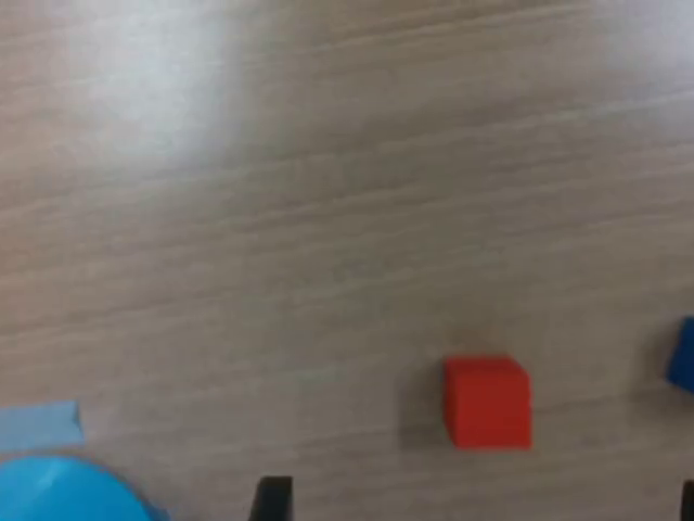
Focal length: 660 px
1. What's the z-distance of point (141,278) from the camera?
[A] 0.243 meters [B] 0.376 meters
A
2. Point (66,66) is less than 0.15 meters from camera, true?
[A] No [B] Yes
A
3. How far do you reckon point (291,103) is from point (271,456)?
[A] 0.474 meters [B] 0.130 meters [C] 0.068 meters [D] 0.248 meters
B
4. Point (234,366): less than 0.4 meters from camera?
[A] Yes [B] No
A
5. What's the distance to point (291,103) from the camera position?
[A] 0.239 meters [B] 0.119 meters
A
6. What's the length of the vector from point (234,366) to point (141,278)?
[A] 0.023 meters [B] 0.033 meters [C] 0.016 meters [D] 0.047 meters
D
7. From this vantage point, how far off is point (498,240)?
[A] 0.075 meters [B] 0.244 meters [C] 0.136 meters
B
